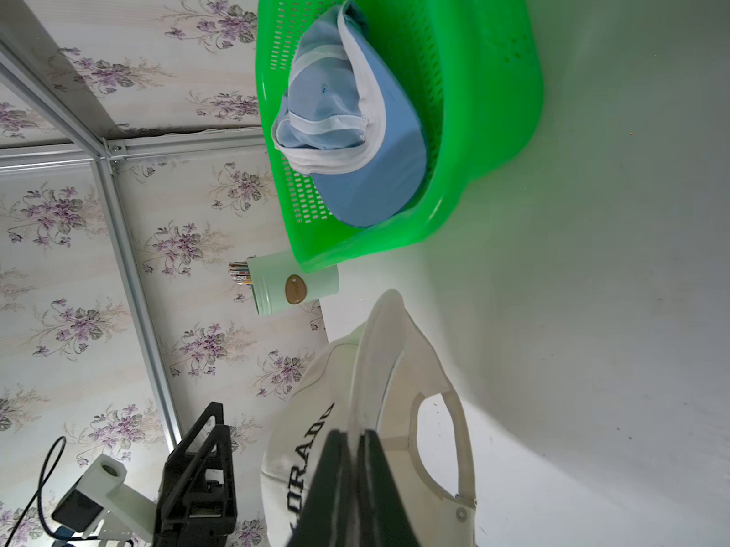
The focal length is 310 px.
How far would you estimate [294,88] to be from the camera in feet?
1.04

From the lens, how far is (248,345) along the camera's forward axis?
754mm

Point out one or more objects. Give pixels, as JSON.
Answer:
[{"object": "cap", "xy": [385, 360]}]

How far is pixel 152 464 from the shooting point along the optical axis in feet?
2.19

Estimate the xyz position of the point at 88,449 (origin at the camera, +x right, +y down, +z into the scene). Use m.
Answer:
(-0.588, 0.348, 0.617)

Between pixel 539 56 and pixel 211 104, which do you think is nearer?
pixel 539 56

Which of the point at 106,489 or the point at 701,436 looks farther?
the point at 106,489

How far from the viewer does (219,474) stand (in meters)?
0.31

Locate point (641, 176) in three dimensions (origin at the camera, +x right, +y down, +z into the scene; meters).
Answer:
(0.130, -0.043, 0.153)

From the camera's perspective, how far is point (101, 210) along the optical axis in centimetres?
61.9

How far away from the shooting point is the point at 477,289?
266 mm

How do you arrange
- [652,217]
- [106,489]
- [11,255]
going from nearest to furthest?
[652,217] < [106,489] < [11,255]

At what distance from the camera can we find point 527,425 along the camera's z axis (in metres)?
0.25

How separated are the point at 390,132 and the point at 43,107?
0.49 m

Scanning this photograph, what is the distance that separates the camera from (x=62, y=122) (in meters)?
0.45

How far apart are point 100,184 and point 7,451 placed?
521 mm

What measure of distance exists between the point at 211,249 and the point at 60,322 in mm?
321

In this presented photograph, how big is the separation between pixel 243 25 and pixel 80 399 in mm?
740
